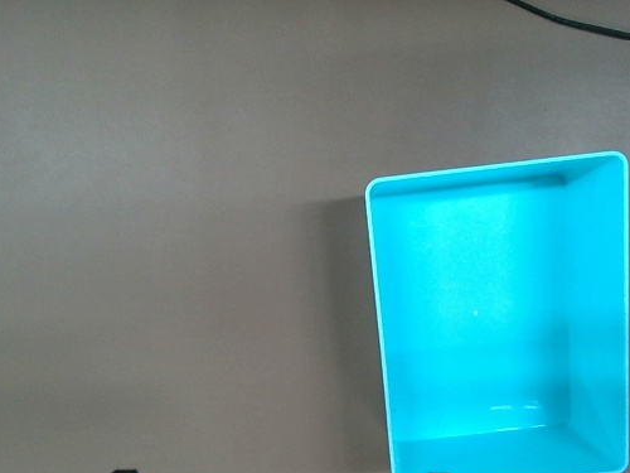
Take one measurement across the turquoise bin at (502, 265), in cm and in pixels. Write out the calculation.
Real span ≈ 25.1 cm
Opposite edges: (380, 335), (628, 312)
Apparent span = √((628 - 380)² + (335 - 312)²) = 249 px
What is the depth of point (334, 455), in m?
0.593
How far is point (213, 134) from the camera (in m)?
0.534
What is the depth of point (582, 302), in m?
0.530
